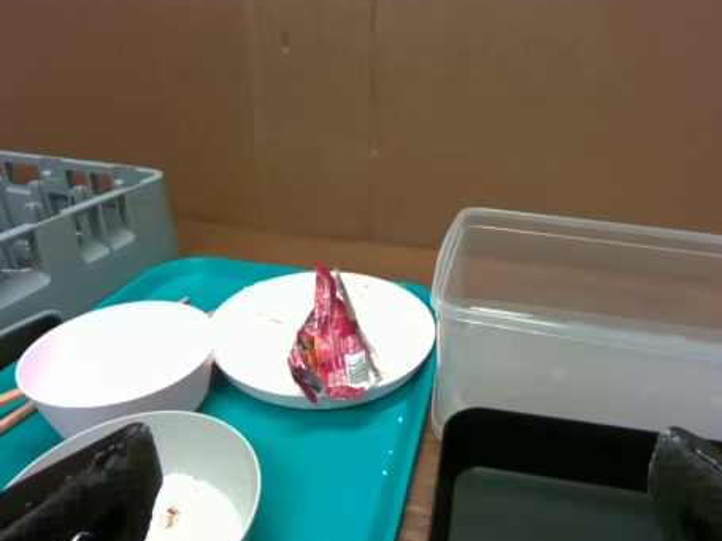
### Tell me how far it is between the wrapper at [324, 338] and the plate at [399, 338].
3.0 inches.

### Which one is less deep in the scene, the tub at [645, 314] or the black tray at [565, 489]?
The black tray.

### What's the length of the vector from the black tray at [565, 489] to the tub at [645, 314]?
8.8 inches.

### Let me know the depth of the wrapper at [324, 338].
15.3 inches.

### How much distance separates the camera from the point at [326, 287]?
16.5 inches.

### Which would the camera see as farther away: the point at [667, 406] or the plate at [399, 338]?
The plate at [399, 338].

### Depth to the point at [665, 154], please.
20.1 inches.

